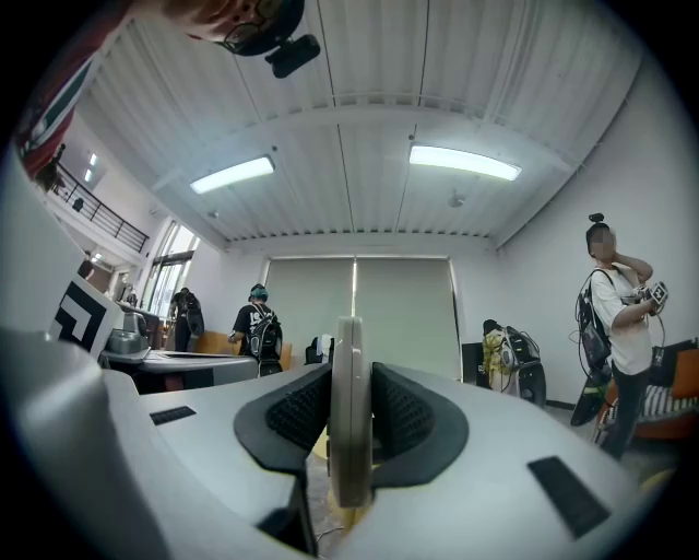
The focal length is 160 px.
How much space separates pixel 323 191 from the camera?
2251 mm

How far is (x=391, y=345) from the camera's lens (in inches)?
109.63

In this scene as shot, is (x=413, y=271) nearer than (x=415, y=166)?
No

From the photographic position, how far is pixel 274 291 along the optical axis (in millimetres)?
3273

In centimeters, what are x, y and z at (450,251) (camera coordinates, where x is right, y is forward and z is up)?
(190.6, 298.8, 63.5)

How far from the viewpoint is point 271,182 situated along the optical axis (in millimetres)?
2032

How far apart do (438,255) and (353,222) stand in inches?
69.97

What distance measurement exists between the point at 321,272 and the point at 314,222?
1.001 m

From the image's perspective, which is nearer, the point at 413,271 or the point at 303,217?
the point at 303,217

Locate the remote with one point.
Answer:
(347, 407)

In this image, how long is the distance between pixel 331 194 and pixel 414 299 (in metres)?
2.300

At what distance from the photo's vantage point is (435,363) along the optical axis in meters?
2.582

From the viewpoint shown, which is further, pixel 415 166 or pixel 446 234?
pixel 446 234

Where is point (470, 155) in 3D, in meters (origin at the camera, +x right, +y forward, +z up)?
(1.111, 1.163, 1.218)

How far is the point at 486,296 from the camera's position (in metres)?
2.660

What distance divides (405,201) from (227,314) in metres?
4.038

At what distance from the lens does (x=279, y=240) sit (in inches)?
131.48

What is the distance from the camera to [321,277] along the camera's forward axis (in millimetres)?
3297
